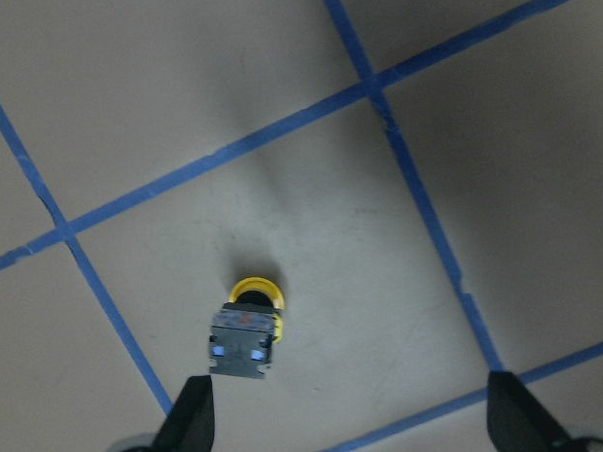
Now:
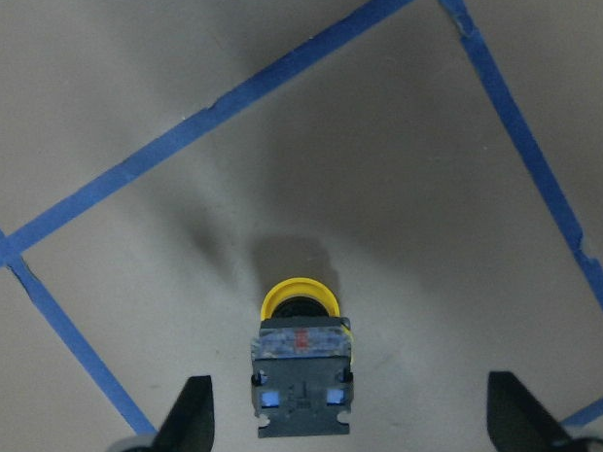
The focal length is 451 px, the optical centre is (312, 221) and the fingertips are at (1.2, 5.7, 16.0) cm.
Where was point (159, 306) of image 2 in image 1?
[162, 283]
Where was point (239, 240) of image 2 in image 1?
[221, 246]
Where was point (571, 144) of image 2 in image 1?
[458, 212]
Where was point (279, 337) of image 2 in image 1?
[231, 315]
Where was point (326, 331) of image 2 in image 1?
[261, 316]
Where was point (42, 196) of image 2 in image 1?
[93, 200]
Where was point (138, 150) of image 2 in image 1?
[160, 177]
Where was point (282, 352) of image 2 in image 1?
[229, 324]
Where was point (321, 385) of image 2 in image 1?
[249, 347]
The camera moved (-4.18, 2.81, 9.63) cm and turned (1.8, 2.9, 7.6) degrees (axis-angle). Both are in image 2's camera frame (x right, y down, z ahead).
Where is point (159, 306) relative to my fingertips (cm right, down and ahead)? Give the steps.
In image 1: (162, 283)
Lens distortion: small
Corrected for the turn = (162, 283) rotated by (-1.8, -2.9, -7.6) degrees = (146, 320)
Disparity in y = 320 - 306 = 14 px
Pixels from centre = 320 - 221 = 99 px
Depth = (focal length * move down - pixels from centre * move ahead) / disparity = (451 * 2.81 - 99 * 9.63) / 14 = (1267.31 - 953.37) / 14 = 313.94 / 14 = 22.4 cm
Right of the camera = (x - centre x) * depth / focal length = (159 - 312) * 22.4 / 451 = -7.6 cm
Down from the camera = (y - centre y) * depth / focal length = (306 - 221) * 22.4 / 451 = 4.2 cm
Offset = (right, down, depth) - fingertips = (-7.6, 4.2, 22.4) - (1.2, 5.7, 16.0) = (-8.8, -1.5, 6.4) cm
Between the fingers? no
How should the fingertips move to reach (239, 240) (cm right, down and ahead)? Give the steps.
In image 1: (221, 246)
Lens distortion: small
Corrected for the turn = (221, 246) rotated by (-1.8, -2.9, -7.6) degrees = (202, 274)
Disparity in x = 202 - 239 = -37 px
Pixels from centre = 202 - 312 = -110 px
Depth = (focal length * move right - pixels from centre * move ahead) / disparity = (451 * (-4.18) - (-110) * 9.63) / (-37) = (-1885.18 - (-1059.3)) / (-37) = -825.88 / (-37) = 22.3 cm
Right of the camera = (x - centre x) * depth / focal length = (239 - 312) * 22.3 / 451 = -3.6 cm
Down from the camera = (y - centre y) * depth / focal length = (240 - 221) * 22.3 / 451 = 0.9 cm
Offset = (right, down, depth) - fingertips = (-3.6, 0.9, 22.3) - (1.2, 5.7, 16.0) = (-4.8, -4.8, 6.3) cm
Between the fingers? no
